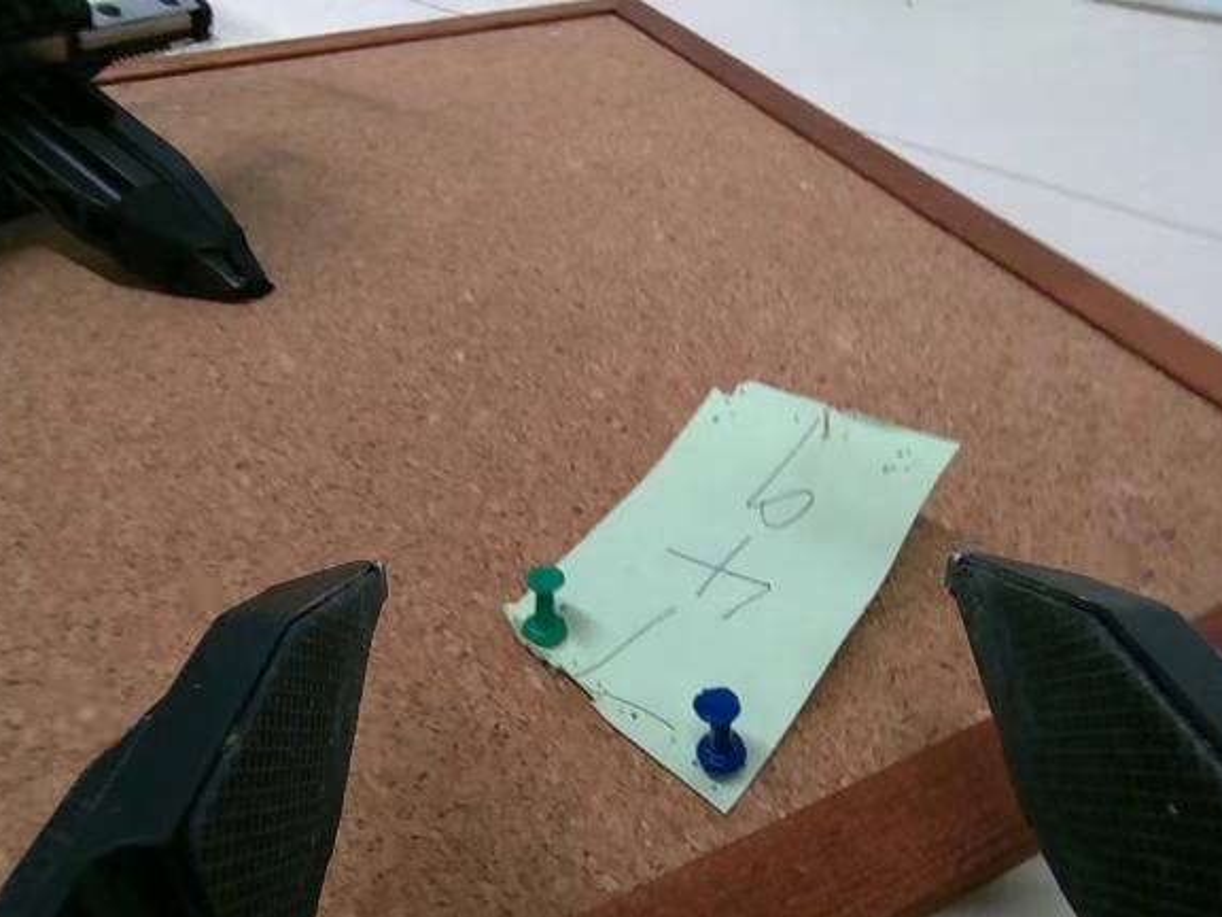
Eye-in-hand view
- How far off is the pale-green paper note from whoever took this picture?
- about 6 inches
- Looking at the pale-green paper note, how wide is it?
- about 2 inches
